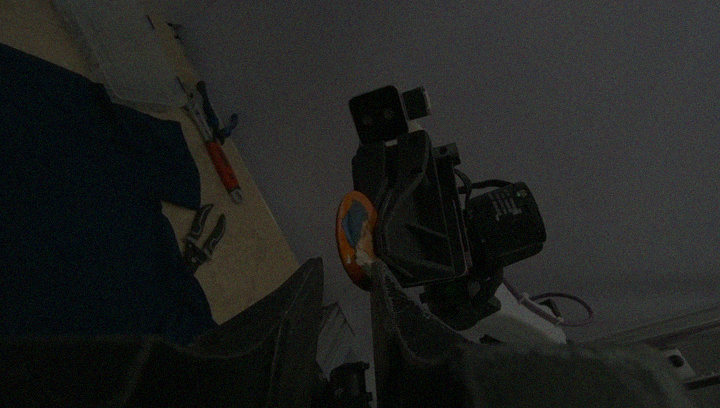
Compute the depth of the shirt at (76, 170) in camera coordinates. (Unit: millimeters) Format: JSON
{"result_mm": 450}
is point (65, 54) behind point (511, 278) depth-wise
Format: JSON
{"result": false}
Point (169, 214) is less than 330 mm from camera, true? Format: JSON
{"result": false}
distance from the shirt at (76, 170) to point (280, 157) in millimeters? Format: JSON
{"result_mm": 430}
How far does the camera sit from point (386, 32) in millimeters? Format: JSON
{"result_mm": 728}
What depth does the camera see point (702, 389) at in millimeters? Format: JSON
{"result_mm": 569}
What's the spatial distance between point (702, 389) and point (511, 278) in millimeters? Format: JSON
{"result_mm": 328}
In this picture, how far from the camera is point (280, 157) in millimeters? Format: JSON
{"result_mm": 842}
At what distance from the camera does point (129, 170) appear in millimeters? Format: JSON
{"result_mm": 517}
